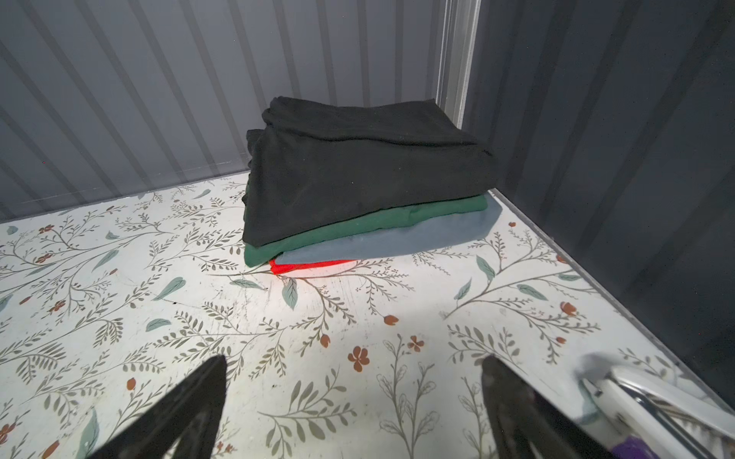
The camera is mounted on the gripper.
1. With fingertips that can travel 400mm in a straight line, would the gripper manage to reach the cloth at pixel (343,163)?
yes
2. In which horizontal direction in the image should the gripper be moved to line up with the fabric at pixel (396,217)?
right
